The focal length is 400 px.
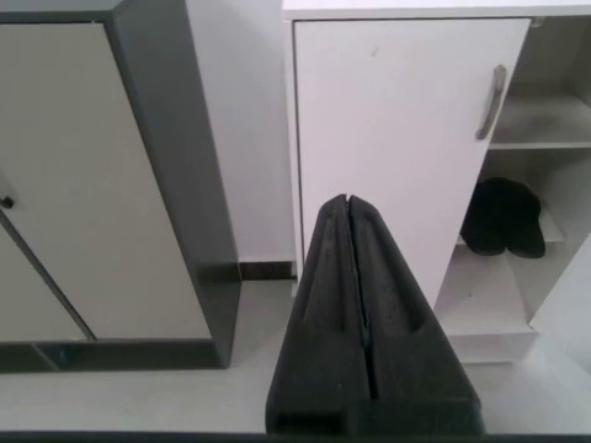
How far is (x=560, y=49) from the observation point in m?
0.728

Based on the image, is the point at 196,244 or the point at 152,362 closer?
the point at 196,244

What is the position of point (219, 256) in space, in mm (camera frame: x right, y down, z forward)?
(-162, 76, 886)

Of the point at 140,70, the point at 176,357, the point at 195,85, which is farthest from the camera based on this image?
the point at 176,357

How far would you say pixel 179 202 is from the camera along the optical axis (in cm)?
61.6

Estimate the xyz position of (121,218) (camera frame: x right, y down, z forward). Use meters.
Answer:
(-0.255, -0.004, 0.609)

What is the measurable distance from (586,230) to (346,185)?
0.465 meters

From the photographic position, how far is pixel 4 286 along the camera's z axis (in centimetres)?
74.9

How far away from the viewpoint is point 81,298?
763mm

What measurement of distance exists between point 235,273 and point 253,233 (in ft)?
0.377

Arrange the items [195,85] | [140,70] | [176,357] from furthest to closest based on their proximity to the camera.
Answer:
[176,357] > [195,85] > [140,70]

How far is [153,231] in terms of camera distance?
624mm

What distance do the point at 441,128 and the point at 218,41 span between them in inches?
16.87

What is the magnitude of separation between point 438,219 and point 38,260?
2.139ft

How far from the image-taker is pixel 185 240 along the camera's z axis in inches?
25.35

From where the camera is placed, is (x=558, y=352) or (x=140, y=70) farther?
(x=558, y=352)

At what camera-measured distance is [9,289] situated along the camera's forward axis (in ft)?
2.485

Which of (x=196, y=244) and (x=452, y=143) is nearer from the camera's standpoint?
(x=452, y=143)

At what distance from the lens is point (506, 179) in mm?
840

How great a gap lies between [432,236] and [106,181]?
48.7 centimetres

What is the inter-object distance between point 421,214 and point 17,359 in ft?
3.182

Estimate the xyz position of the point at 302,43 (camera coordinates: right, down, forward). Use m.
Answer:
(0.007, -0.184, 0.422)

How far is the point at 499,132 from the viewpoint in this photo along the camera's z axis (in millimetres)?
610
